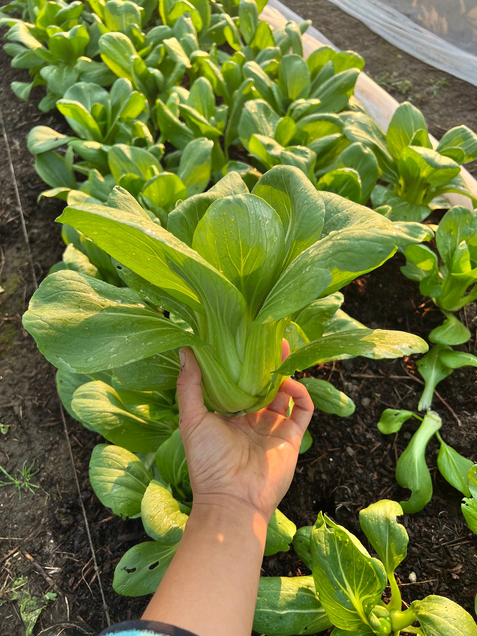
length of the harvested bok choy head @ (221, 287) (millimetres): 280
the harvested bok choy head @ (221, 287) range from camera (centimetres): 39
